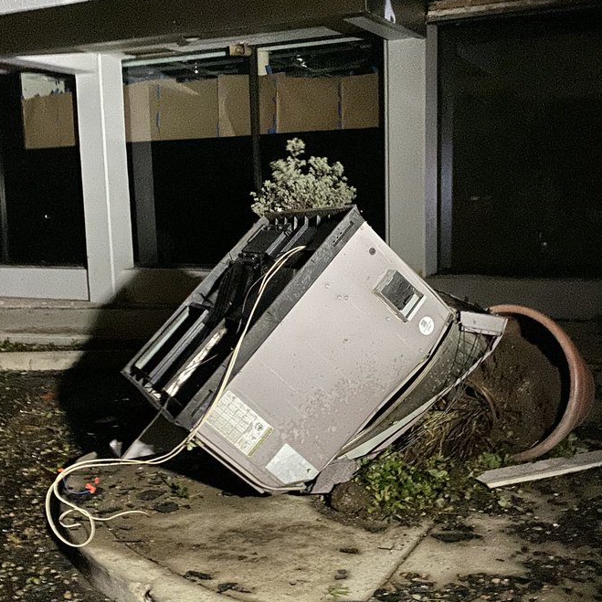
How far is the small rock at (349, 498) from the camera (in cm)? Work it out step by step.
Edges: (328, 499), (369, 499)
Physical size ≈ 22.4 cm
Size in the image = 369 - 328 = 41 px
Focal length ≈ 780 px
Depth = focal length · physical size / size in the image = 780 · 22.4 / 41 = 426.1 cm
